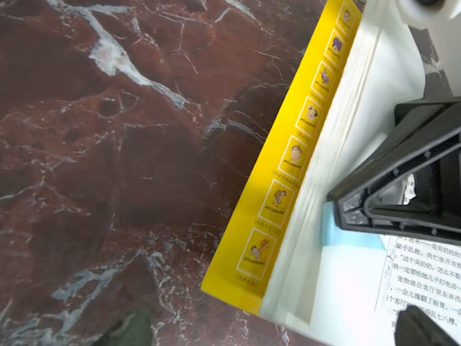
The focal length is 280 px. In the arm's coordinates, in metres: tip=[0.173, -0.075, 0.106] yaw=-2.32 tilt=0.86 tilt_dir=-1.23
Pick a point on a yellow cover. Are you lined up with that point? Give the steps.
Yellow cover: at (238, 274)
Spot straight below the gripper: (224, 294)
Gap right in the image ≈ 0.007 m
Gap up in the image ≈ 0.009 m
Image right, in the arm's axes = (cos(yaw), sin(yaw)) = (cos(-2.32), sin(-2.32)) = (-0.681, -0.732)
Image up, in the arm's axes = (-sin(yaw), cos(yaw)) = (0.732, -0.681)
Move = gap right × image right + gap up × image up = 0.007 × (-0.681, -0.732) + 0.009 × (0.732, -0.681) = (0.002, -0.011) m
New position = tip + move = (0.173, -0.075) + (0.002, -0.011) = (0.175, -0.086) m
Length of the move = √(0.002² + (-0.011)²) = 0.011 m
Lined up (within 0.02 m)? 0.011 < 0.02, so yes
